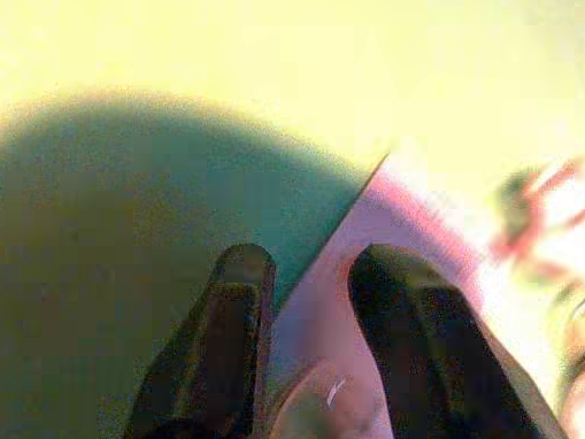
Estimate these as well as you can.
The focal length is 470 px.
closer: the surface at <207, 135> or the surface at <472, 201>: The surface at <207, 135>
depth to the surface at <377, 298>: 3.5 in
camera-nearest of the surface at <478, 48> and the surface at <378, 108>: The surface at <378, 108>
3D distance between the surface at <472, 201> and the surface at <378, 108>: 1.7 in
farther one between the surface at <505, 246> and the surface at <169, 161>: The surface at <505, 246>
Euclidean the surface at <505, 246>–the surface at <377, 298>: 3.2 in
